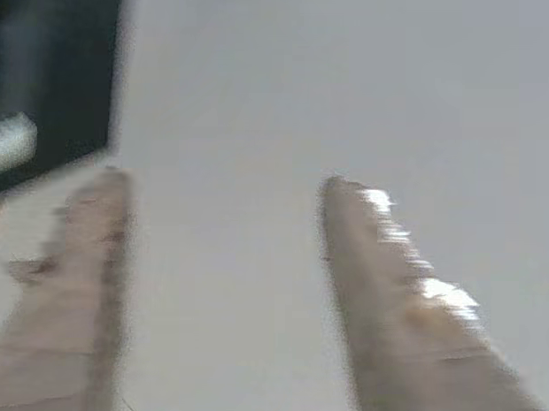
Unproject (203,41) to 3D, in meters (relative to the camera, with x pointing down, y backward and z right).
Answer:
(-0.142, -0.500, -0.064)

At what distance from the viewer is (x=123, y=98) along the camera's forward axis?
1.704 ft

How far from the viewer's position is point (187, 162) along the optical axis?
0.504 m

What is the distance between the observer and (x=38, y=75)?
0.296 m

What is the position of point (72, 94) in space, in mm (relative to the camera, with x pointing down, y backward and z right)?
(-66, -327, -120)

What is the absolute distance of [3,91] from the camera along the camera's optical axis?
0.283 m

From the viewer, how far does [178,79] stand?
0.508 m

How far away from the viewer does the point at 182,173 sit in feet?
1.654

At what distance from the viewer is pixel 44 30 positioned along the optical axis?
0.284 meters

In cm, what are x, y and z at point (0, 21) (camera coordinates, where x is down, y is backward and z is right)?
(-8.9, -26.0, -13.2)

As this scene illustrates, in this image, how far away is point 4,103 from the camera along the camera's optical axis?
11.32 inches

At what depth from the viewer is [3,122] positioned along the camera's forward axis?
0.292 meters
